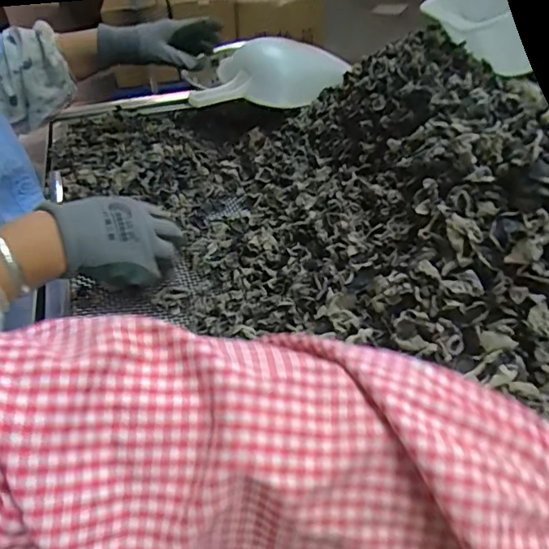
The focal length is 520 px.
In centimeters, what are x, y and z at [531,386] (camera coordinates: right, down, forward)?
(14.9, 6.5, 30.0)

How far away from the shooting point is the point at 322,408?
216mm

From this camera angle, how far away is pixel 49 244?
0.463m

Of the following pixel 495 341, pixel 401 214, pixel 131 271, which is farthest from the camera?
pixel 131 271

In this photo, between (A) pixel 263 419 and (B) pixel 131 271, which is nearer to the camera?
(A) pixel 263 419

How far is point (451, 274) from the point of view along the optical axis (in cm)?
34.3

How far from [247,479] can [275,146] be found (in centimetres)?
60.0

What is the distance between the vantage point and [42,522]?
0.614ft

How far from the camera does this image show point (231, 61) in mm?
817

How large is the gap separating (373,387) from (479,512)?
5.8 centimetres

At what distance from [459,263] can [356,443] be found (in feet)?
0.588

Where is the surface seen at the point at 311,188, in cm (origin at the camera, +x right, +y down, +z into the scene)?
(4.4, -10.2, 61.4)

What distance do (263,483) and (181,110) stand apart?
0.846m

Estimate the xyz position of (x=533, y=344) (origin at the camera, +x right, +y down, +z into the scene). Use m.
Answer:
(0.152, 0.041, 0.304)

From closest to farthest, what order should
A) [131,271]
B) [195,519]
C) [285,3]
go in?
[195,519] → [131,271] → [285,3]

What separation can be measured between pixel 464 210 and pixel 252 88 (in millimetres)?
526

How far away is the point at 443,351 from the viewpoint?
0.314 m

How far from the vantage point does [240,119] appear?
0.826 metres

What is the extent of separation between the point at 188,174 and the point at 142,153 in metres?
0.071

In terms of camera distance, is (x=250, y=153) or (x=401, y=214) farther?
(x=250, y=153)

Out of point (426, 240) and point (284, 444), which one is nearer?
point (284, 444)

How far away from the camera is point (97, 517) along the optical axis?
20.1 cm

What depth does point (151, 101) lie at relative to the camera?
3.179 feet
